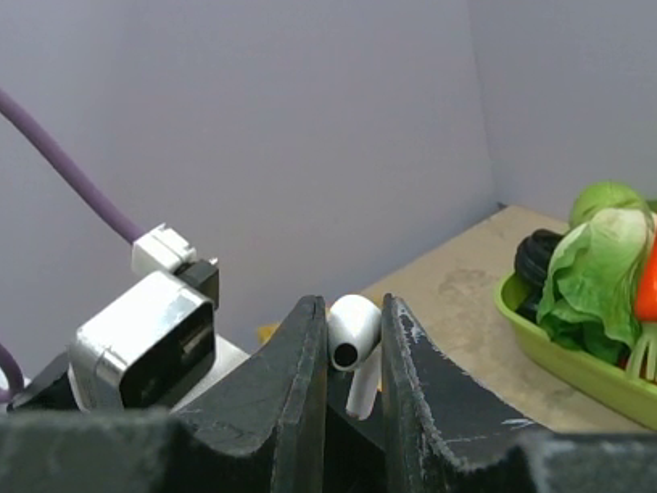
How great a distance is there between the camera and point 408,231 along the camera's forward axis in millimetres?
973

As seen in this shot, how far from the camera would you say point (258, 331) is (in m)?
0.84

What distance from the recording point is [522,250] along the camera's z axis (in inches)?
27.32

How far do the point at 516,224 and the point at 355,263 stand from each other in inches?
9.97

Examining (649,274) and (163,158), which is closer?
(649,274)

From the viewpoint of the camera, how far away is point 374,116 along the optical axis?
34.87 inches

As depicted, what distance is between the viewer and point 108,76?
0.70m

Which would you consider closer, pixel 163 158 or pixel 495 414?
pixel 495 414

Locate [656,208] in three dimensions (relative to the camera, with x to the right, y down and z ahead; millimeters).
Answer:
(384, -44, 719)

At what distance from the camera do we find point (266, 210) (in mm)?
845

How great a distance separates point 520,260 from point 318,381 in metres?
0.63

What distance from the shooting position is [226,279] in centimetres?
84.6

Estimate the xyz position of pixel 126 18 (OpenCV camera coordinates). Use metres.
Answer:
(-0.220, -0.249, 0.695)

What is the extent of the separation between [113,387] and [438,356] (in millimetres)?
118

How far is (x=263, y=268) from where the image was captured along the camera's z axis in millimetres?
870

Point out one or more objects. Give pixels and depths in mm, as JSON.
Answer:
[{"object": "earbud", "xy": [351, 323], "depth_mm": 143}]

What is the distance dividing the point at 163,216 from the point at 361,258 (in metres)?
0.30

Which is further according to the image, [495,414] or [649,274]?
[649,274]
